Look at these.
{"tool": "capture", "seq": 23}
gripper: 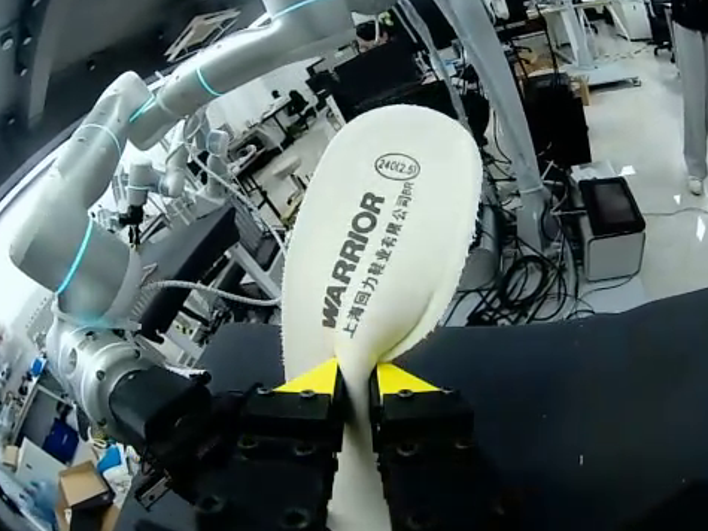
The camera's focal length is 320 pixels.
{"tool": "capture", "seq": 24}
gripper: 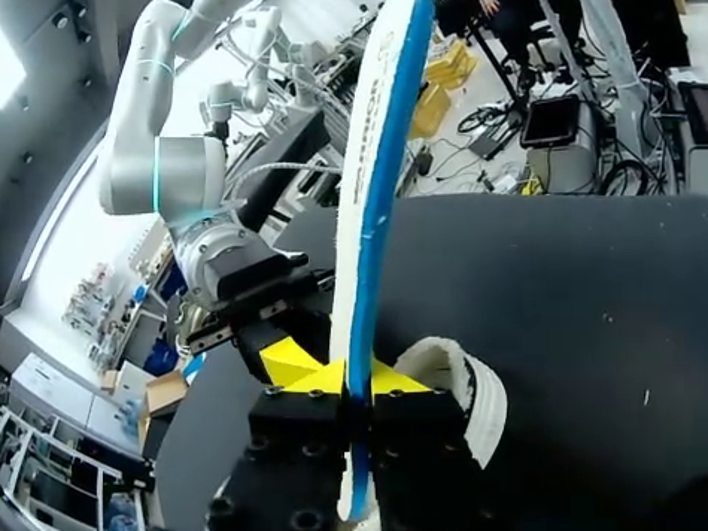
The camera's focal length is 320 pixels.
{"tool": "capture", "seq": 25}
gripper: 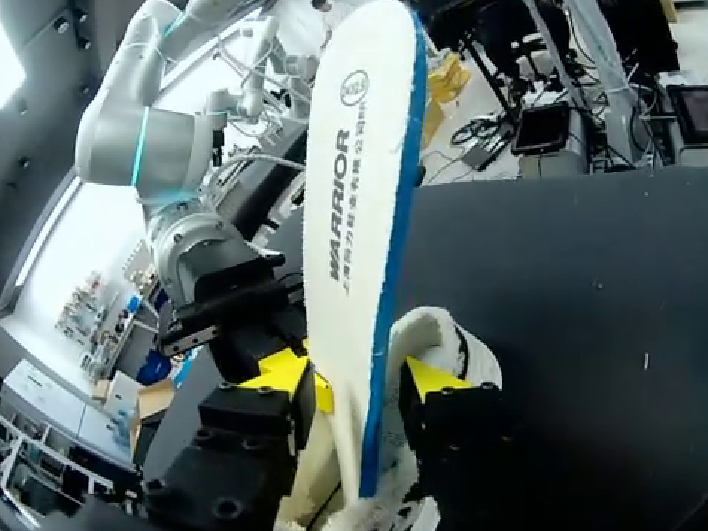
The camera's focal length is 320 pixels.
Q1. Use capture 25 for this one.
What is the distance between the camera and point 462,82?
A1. 2.31 m

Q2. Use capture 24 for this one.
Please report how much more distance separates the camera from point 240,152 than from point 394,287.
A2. 3.42 m

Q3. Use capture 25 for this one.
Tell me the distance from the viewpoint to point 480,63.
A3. 1.25 m

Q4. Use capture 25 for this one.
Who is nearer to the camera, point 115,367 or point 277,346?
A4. Point 277,346

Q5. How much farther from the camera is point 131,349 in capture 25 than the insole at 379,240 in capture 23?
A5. 3.48 m

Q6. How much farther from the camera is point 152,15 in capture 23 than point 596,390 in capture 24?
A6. 2.51 m

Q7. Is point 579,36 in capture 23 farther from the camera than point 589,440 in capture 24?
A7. Yes

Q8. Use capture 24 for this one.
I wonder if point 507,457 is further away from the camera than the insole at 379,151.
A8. Yes

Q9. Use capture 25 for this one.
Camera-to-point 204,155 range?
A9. 0.30 m

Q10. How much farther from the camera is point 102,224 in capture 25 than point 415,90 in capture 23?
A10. 2.17 m

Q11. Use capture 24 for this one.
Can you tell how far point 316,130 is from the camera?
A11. 1.28 m

